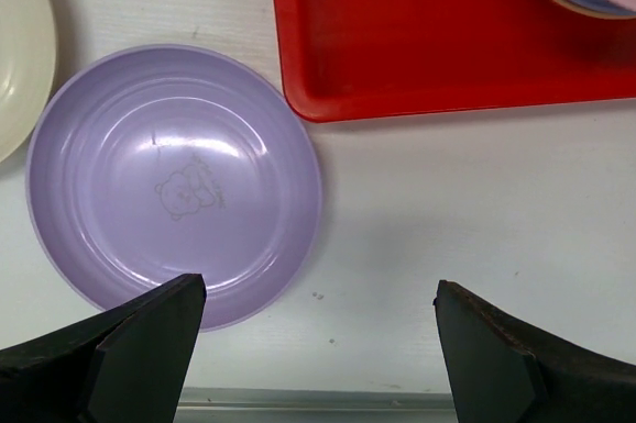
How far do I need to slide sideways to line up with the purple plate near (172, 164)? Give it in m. 0.113 left
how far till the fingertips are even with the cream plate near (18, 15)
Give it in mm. 215
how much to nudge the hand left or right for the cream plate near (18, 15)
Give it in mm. 209 left
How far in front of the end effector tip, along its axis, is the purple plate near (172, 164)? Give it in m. 0.158
